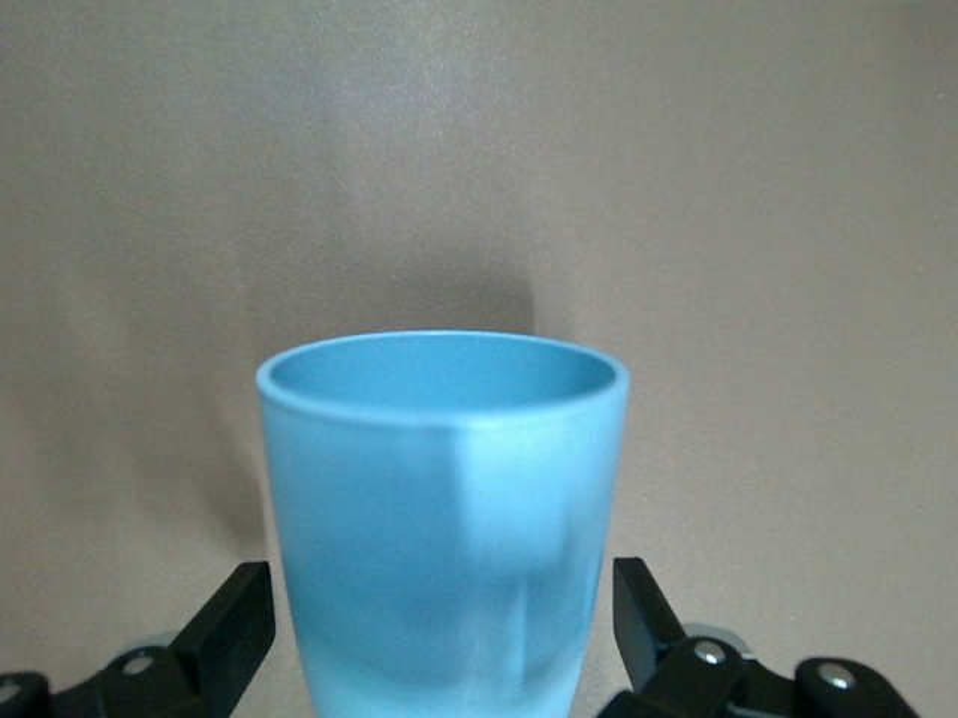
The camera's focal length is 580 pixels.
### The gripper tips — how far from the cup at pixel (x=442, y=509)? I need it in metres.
0.071

